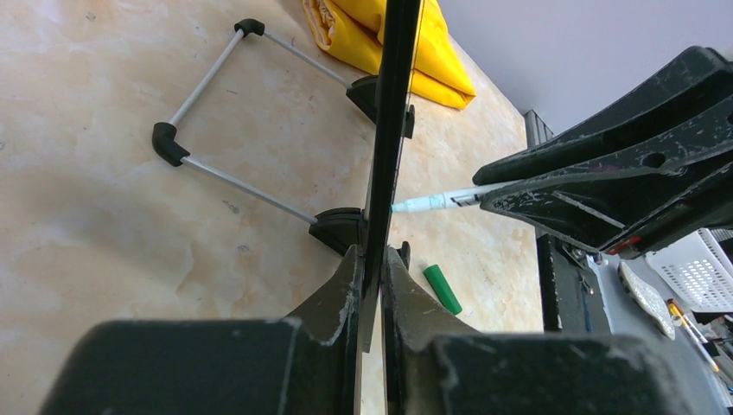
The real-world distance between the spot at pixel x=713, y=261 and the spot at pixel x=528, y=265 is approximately 25.9 inches.
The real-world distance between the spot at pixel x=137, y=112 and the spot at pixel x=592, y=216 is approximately 10.3 inches.
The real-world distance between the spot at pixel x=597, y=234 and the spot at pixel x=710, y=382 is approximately 27.5 inches.
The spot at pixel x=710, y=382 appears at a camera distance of 25.6 inches.
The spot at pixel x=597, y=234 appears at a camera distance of 8.4 inches.
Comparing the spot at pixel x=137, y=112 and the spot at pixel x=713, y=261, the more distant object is the spot at pixel x=713, y=261.
